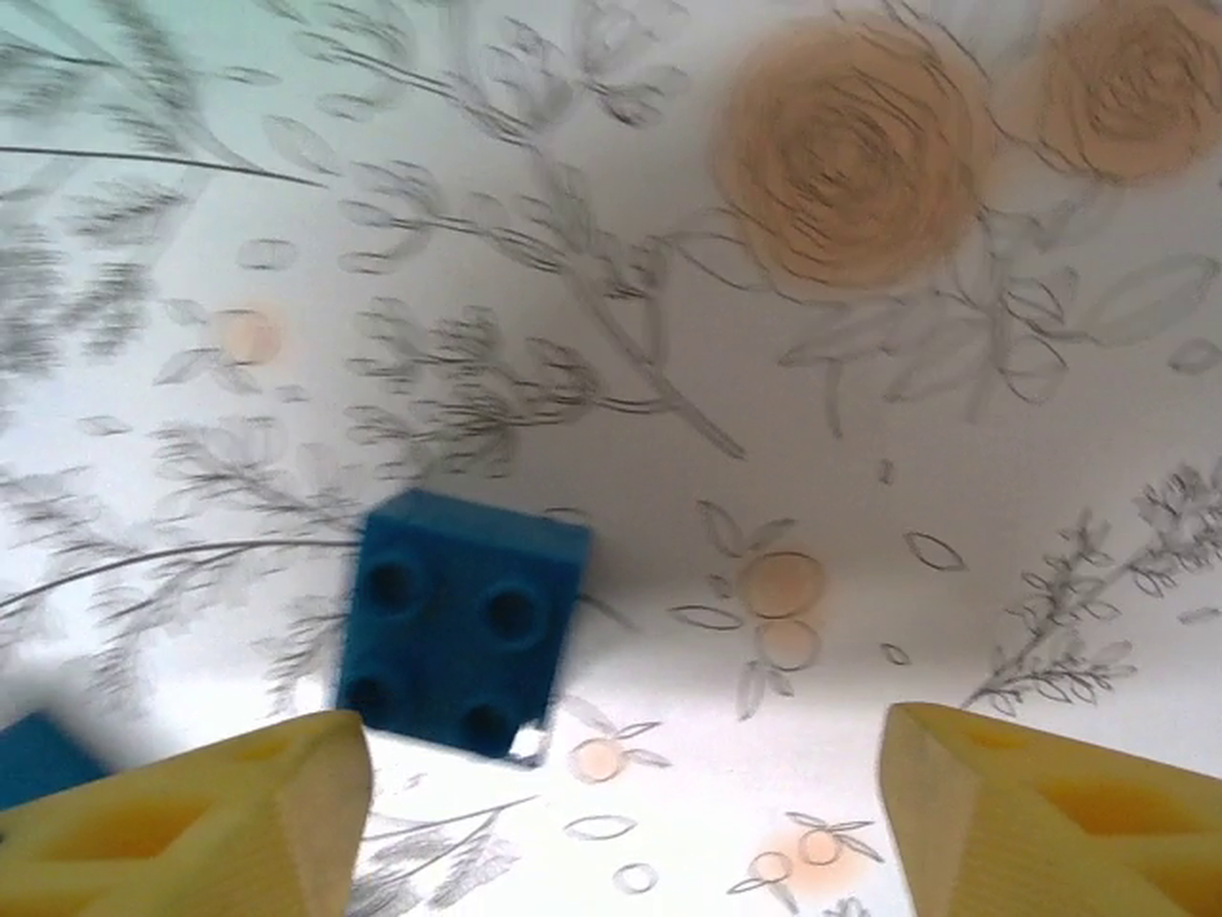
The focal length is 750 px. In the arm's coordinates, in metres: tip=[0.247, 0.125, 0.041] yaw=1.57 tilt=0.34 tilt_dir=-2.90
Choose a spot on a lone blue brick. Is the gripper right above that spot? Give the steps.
Lone blue brick: pixel (459, 621)
Where the gripper would land: (637, 659)
Error right in the picture ≈ -0.023 m
Error up in the picture ≈ 0.013 m
Picture right, in the arm's axes = (cos(yaw), sin(yaw)) = (cos(1.57), sin(1.57)) = (0.001, 1.000)
Picture up, in the arm's axes = (-sin(yaw), cos(yaw)) = (-1.000, 0.001)
Move = error right × picture right + error up × picture up = -0.023 × (0.001, 1.000) + 0.013 × (-1.000, 0.001) = (-0.013, -0.023) m
New position = tip + move = (0.247, 0.125) + (-0.013, -0.023) = (0.234, 0.102) m
Length of the move = √((-0.013)² + (-0.023)²) = 0.026 m
Lined up (within 0.02 m)? 0.026 ≥ 0.02, so no
